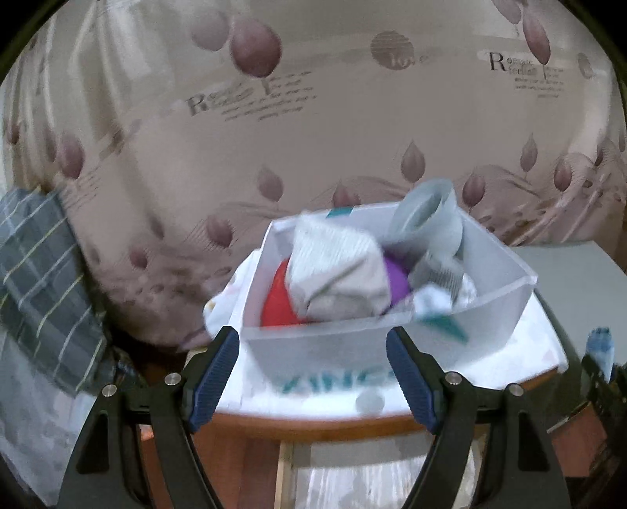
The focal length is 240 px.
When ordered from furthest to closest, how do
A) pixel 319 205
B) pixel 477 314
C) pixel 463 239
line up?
pixel 319 205, pixel 463 239, pixel 477 314

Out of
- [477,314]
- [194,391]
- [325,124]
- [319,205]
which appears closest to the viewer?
[194,391]

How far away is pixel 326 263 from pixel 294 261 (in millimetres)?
38

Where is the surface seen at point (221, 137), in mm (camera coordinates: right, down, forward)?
(-175, -249, 396)

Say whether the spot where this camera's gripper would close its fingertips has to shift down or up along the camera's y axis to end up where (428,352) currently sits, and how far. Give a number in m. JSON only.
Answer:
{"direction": "down", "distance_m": 0.047}

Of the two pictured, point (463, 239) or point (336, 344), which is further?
point (463, 239)

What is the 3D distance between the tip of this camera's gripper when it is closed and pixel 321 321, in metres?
0.096

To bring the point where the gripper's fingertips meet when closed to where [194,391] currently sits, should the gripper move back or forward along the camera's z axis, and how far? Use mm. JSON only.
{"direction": "back", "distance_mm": 65}

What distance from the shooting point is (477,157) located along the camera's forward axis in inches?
14.58

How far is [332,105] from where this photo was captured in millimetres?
357

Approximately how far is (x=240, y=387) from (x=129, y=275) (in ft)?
1.791

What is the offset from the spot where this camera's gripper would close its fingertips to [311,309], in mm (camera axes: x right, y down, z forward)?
(-1, 5, 91)

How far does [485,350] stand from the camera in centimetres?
21.4

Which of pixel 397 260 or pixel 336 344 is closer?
pixel 336 344

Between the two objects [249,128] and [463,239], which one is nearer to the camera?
[463,239]

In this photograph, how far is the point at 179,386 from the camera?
0.067m

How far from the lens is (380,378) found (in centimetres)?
22.4

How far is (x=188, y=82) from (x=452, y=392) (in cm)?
54.6

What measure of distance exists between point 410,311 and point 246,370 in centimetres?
20.8

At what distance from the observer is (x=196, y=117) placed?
1.194ft

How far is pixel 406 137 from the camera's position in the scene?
15.06 inches

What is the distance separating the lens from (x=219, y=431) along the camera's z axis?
0.223 m

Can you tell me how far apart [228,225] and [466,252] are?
474 millimetres

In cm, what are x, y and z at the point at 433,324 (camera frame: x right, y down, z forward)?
(9.6, 4.7, 17.2)

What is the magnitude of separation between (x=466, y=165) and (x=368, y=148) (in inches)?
8.29

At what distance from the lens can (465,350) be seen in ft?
0.675

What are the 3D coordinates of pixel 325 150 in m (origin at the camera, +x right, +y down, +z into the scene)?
(0.025, -0.217, 0.419)
